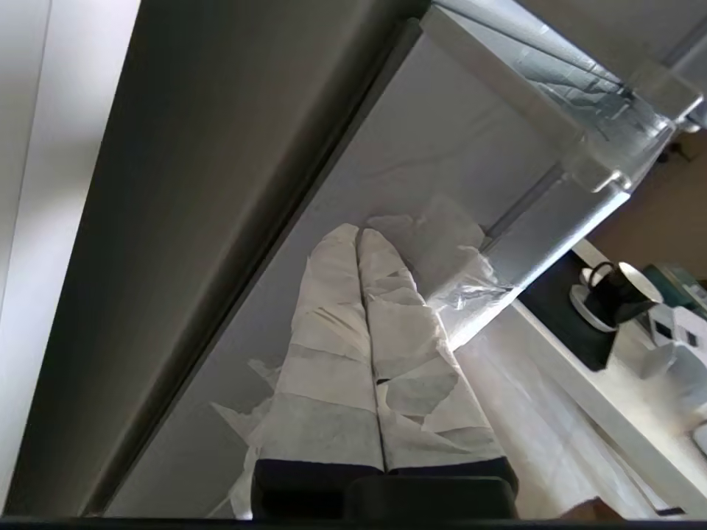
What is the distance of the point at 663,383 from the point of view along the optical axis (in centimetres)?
81.3

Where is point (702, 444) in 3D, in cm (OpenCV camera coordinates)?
(51.5, 26.8, 76.6)

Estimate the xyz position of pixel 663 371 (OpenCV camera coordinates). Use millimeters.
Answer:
(500, 173, 832)

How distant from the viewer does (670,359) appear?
834 mm

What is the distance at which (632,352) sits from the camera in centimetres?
86.9

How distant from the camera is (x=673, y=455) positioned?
72.3 cm

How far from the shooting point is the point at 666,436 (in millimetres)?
734

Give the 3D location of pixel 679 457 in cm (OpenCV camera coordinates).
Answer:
(46.0, 27.5, 72.9)

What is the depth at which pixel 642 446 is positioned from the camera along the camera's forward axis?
71.9 centimetres

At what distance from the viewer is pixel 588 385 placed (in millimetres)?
746

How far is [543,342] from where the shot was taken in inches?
29.12

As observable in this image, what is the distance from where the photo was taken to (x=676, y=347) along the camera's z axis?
838 mm
